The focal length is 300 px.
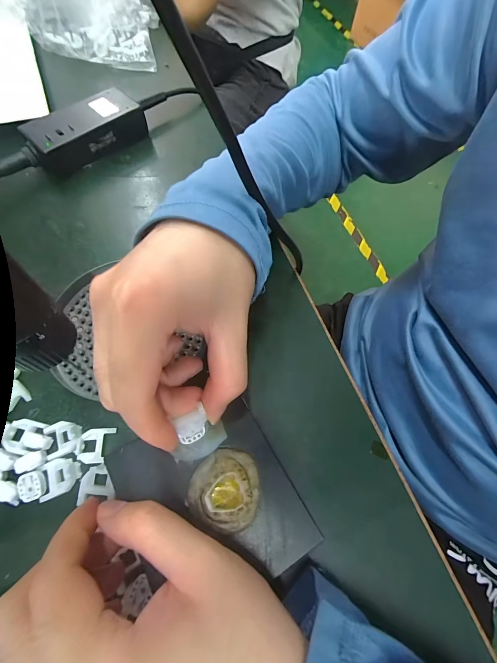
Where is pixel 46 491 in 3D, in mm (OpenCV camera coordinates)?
(-126, 100, 186)

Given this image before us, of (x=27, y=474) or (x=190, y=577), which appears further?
(x=27, y=474)

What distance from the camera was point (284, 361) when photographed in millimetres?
235

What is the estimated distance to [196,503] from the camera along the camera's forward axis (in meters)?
0.170

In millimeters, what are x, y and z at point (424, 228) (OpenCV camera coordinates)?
(737, -430, 1251)

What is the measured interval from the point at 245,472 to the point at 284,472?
1.16 inches

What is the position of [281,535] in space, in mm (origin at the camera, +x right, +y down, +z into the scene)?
(19, 116, 170)

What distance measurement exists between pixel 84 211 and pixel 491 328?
0.359 m

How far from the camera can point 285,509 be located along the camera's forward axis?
0.577 feet

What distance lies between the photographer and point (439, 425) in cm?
25.2

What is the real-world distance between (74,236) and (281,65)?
0.739 meters

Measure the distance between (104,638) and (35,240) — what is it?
0.294 meters

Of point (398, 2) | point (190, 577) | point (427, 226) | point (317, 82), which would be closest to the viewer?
point (190, 577)

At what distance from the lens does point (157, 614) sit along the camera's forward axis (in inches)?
4.38

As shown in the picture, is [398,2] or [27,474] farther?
[398,2]

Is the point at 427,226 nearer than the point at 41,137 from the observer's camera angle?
No

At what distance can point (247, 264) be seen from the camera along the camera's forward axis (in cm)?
15.5

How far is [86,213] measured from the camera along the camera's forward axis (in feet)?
0.956

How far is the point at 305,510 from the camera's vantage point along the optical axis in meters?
0.176

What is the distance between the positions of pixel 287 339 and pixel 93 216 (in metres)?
0.221

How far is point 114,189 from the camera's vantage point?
308 millimetres

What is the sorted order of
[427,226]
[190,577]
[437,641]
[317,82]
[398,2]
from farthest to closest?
[398,2] > [427,226] > [317,82] > [437,641] > [190,577]

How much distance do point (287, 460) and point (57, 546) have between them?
127mm
